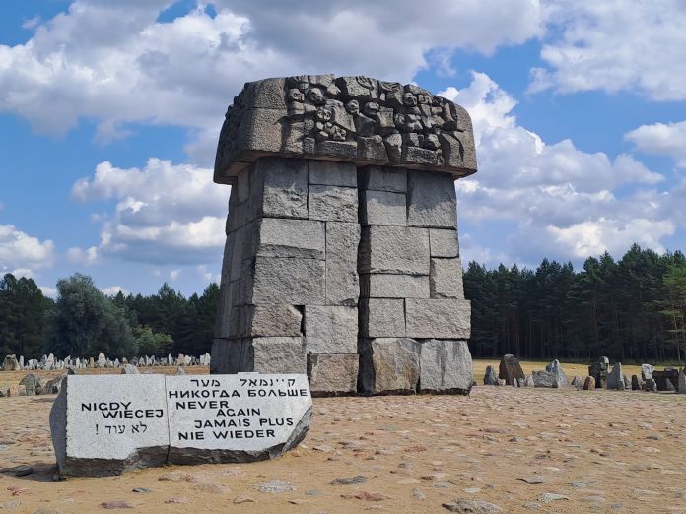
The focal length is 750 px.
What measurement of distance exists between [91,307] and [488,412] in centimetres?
4550

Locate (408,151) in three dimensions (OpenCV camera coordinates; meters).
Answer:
(1.05, -1.71, 12.19)

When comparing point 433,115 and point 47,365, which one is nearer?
point 433,115

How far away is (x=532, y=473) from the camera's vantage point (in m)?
6.02

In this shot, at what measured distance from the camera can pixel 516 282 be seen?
208 ft

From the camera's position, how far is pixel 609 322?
54.7 meters

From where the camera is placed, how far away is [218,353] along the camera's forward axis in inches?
494

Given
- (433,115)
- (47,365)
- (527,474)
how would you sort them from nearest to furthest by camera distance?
(527,474) < (433,115) < (47,365)

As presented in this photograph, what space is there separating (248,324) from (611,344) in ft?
159

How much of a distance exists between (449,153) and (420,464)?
7.19m

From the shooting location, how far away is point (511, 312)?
61.5 m

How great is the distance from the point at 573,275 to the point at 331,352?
50.3m

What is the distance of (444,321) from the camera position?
12.2 m

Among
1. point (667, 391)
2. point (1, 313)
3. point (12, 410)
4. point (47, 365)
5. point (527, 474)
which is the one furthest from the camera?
point (1, 313)

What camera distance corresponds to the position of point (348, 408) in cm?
985

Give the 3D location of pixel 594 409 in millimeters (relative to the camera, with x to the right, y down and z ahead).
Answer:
(3452, 2089, 10470)

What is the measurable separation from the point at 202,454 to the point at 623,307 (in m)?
52.7

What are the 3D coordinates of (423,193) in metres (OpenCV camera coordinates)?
(1.33, -1.06, 12.57)

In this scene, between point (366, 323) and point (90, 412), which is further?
point (366, 323)

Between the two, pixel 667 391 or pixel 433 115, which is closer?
pixel 433 115

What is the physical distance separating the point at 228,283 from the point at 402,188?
334cm

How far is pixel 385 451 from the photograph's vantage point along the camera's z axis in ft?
22.3

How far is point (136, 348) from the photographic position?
2166 inches
